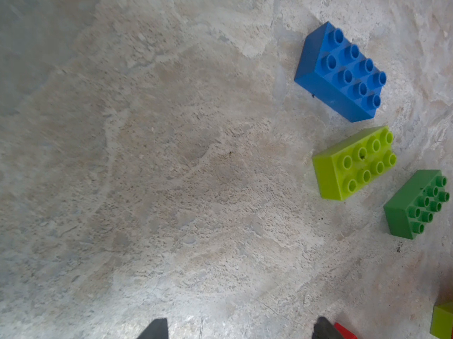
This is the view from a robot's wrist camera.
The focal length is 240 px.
<question>Which side of the lime brick @ (x=356, y=160) do I put my fingers on to slide it farther from the gripper, left or right, in the camera view?</question>
<answer>left</answer>
<question>For a grab at the centre of this view, which way would the grab be too far relative to the blue brick @ (x=340, y=75), left or right?</question>
<answer>left</answer>
<question>Suppose a haze effect is added that grows stronger toward the bottom of the picture; which of the blue brick @ (x=340, y=75) or the lime brick @ (x=356, y=160) looks hazier?</question>
<answer>the lime brick</answer>
